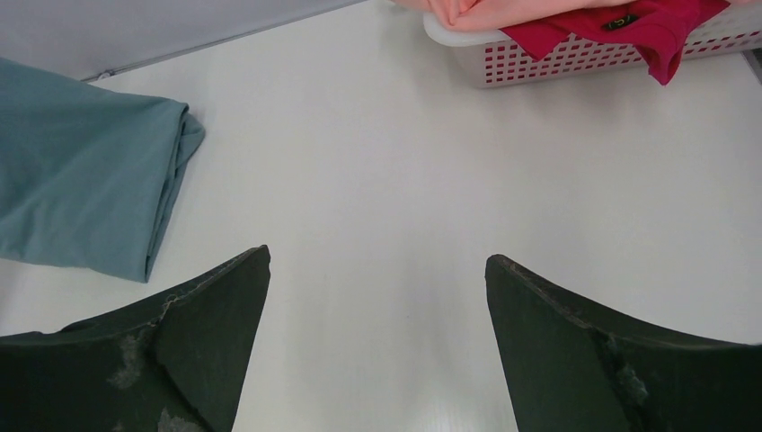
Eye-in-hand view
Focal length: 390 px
Ignoring sideways offset, the basket at (575, 58) is ahead of the fingertips along the gripper's pointing direction by 0.26 m.
The horizontal offset in the image from the tool tip to the basket at (575, 58) is 0.18 m to the right.
